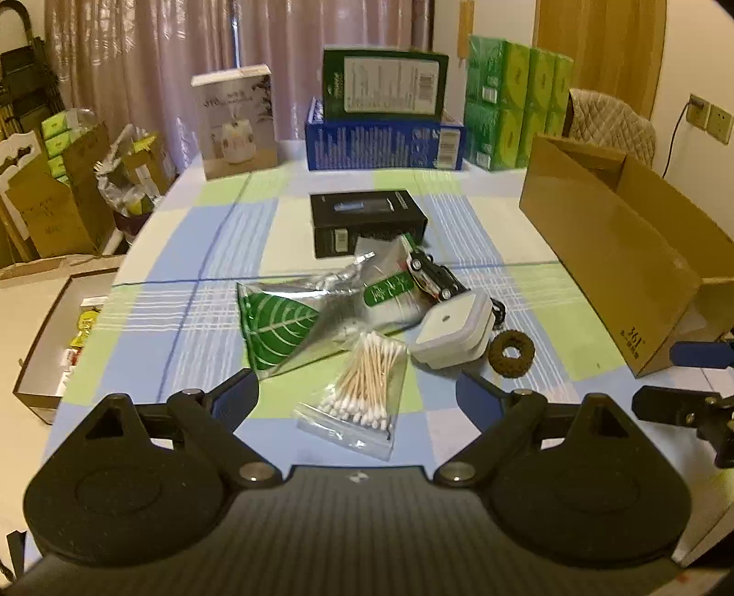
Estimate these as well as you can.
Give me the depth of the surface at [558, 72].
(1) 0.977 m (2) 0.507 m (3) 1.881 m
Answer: (2)
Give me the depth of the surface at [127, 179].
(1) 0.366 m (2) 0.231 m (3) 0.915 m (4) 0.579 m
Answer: (3)
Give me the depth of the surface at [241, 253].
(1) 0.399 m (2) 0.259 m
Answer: (1)
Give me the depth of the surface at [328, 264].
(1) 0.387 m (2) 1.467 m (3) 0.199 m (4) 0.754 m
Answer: (1)
